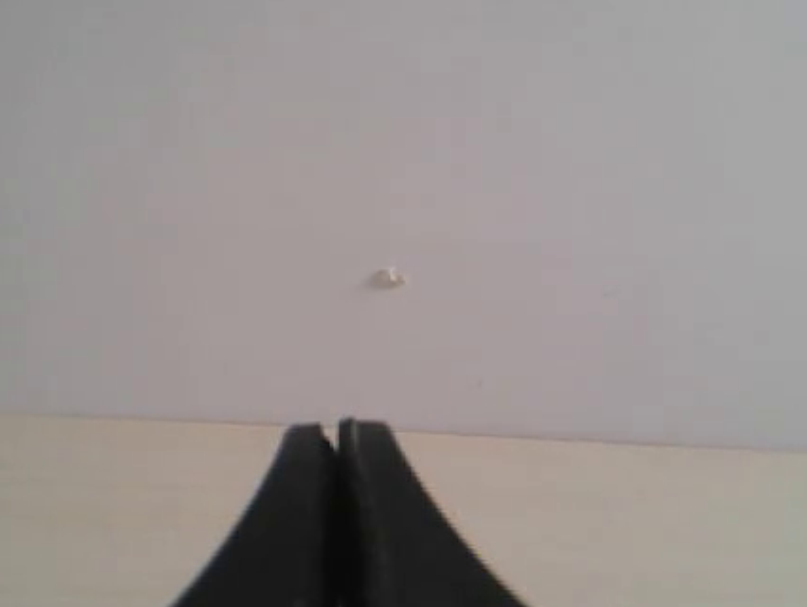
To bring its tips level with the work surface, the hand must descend 10.3 in.
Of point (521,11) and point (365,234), point (365,234) is lower.
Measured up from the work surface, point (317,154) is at 8.6 in.
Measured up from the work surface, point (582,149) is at 9.3 in.
